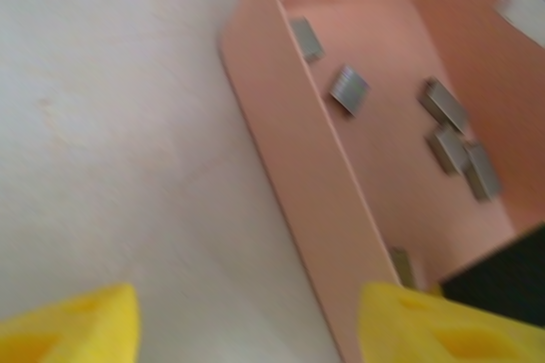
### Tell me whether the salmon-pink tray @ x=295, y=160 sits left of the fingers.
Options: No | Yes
No

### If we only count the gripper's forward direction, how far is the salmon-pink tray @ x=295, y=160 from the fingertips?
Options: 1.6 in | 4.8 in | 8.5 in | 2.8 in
1.6 in

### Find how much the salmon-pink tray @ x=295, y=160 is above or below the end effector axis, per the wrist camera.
up by 0.6 in

